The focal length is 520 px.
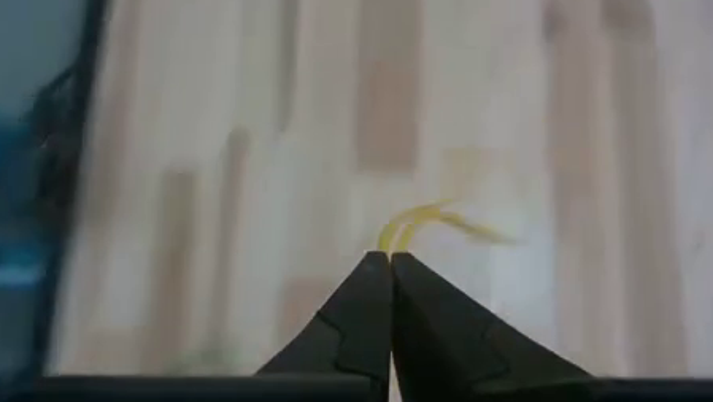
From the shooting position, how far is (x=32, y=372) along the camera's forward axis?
324 mm

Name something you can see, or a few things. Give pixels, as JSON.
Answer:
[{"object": "thin yellow rubber band", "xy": [426, 215]}]

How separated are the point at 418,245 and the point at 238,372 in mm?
139

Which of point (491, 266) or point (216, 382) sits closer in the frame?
point (216, 382)

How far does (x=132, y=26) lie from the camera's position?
0.368 m

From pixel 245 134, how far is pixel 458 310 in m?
0.297

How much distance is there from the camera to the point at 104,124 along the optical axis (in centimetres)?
35.5

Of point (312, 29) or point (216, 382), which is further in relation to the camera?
point (312, 29)

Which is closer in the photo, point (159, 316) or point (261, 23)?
point (159, 316)

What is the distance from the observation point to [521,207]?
0.347 metres

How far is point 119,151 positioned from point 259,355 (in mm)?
168

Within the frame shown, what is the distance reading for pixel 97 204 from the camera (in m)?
0.344

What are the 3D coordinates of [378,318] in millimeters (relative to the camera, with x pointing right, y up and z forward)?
(3, -17, 75)

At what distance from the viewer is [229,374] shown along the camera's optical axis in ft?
1.067

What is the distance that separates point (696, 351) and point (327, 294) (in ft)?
0.765

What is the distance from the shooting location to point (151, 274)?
1.103 feet

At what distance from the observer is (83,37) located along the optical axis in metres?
0.366

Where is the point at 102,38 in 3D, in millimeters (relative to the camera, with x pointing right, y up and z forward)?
(-185, 118, 366)
